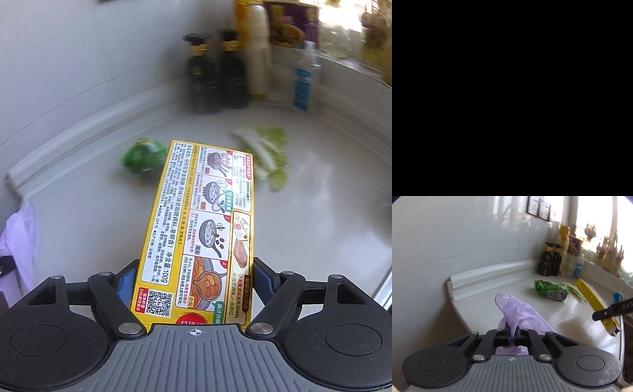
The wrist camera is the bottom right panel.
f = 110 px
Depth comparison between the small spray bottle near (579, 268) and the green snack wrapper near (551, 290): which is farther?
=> Looks like the small spray bottle.
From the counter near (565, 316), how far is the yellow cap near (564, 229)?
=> Roughly 39.4 cm.
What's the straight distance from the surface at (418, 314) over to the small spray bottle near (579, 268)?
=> Approximately 63.5 cm.
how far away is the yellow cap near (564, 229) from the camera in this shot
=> The camera is 38.7 cm from the yellow cap near (564, 229).
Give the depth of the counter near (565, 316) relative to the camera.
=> The counter near (565, 316) sits about 25.2 cm away.
